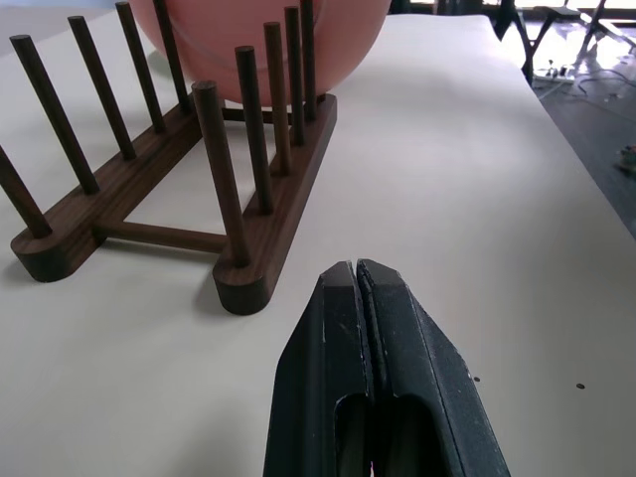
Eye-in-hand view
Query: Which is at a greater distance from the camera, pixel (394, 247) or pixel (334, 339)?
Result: pixel (394, 247)
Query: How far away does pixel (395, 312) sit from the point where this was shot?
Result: approx. 7.1 cm
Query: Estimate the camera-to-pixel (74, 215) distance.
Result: approx. 21.8 cm
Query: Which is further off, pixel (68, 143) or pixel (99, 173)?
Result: pixel (99, 173)
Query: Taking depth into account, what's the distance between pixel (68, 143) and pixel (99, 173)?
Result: approx. 4.4 cm
